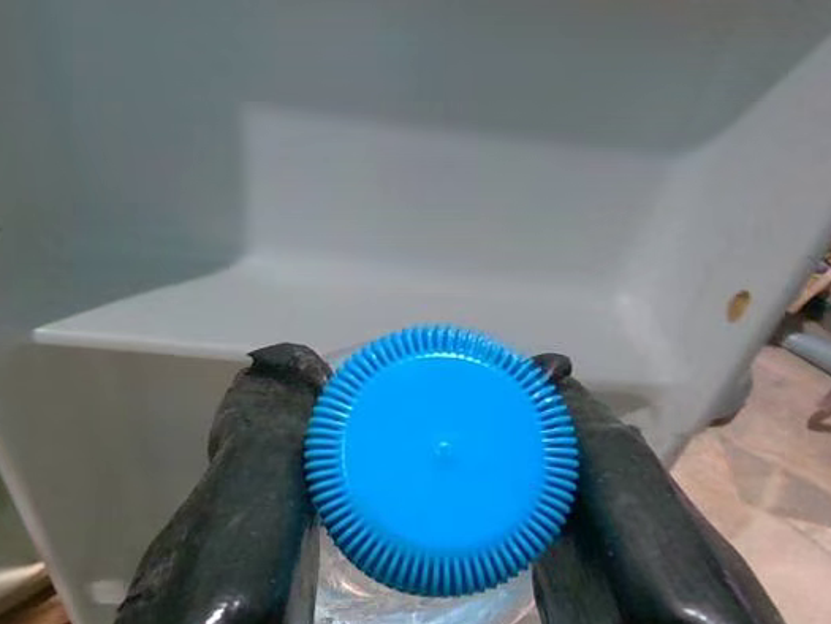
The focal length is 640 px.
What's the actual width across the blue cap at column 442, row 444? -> 3.0 cm
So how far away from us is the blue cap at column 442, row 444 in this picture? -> 7.2 cm
